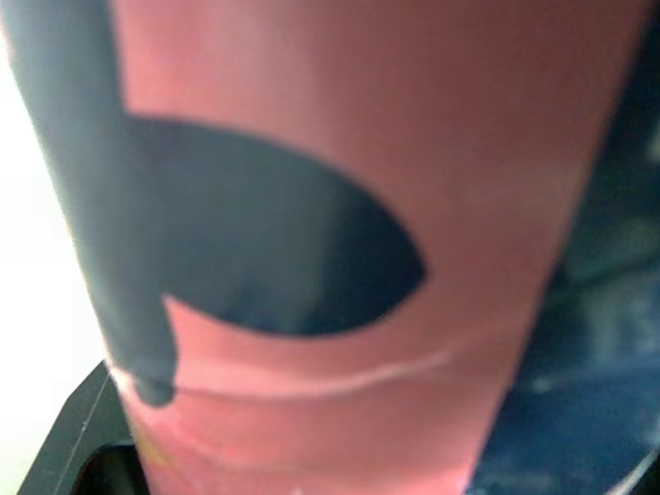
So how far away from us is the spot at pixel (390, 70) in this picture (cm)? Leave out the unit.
4.0
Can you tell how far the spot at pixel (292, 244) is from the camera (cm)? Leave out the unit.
4.6
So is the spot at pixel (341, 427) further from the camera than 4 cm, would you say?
Yes.
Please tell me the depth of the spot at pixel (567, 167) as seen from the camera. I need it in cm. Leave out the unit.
4.3
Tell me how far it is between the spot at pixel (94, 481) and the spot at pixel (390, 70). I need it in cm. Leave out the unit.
5.8
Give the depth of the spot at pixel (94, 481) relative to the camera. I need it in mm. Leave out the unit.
60
